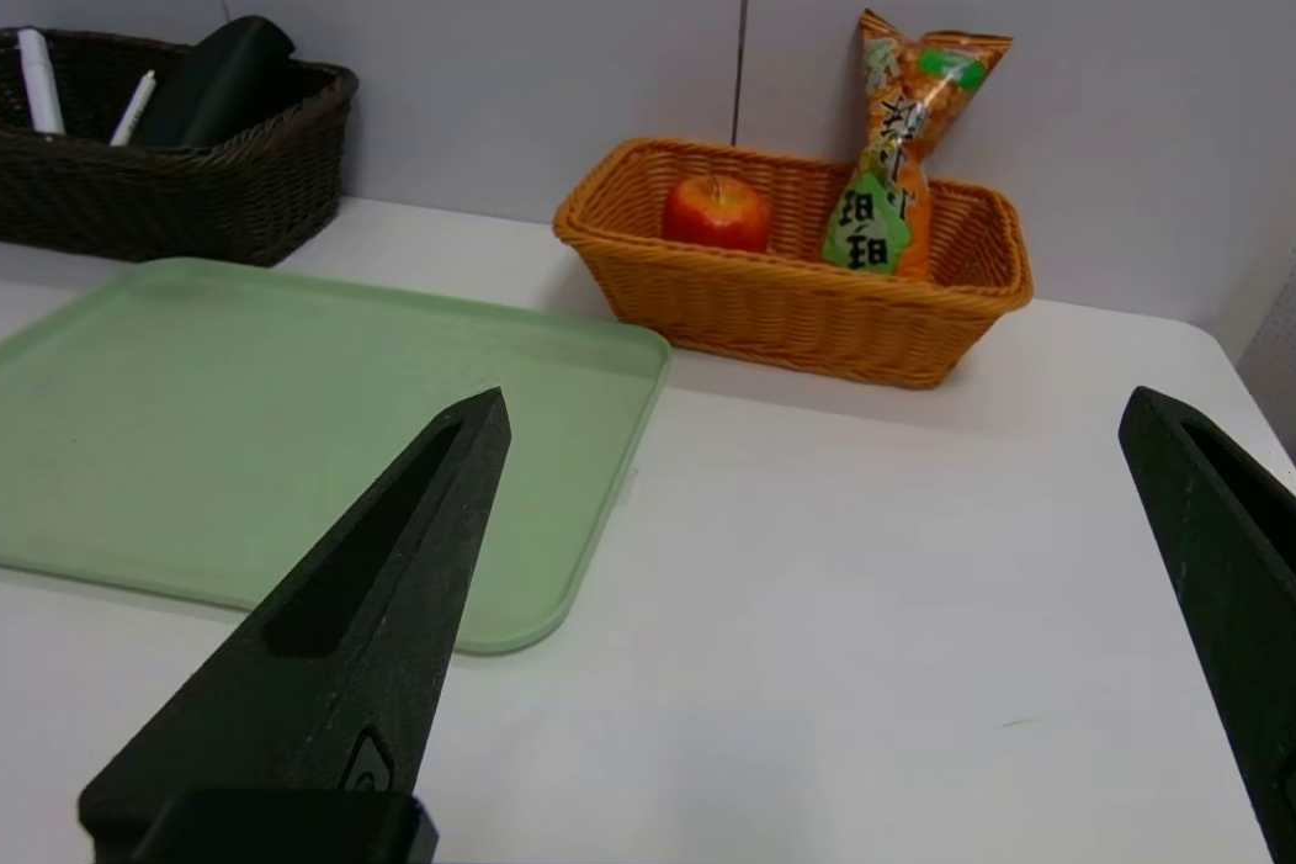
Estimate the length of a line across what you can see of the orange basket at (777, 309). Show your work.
Physical size ≈ 28.0 cm
Opposite edges: (554, 219), (1026, 302)
Size in pixels = √((1026 - 554)² + (302 - 219)²) = 479 px
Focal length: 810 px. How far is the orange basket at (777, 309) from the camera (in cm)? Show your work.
Distance from the camera = focal length · physical size / size in pixels = 810 · 28.0 / 479 = 47.3 cm
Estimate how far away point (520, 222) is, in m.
0.68
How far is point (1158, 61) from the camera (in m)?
0.54
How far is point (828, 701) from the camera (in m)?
0.33
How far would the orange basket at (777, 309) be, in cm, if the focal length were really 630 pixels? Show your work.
Distance from the camera = focal length · physical size / size in pixels = 630 · 28.0 / 479 = 36.8 cm
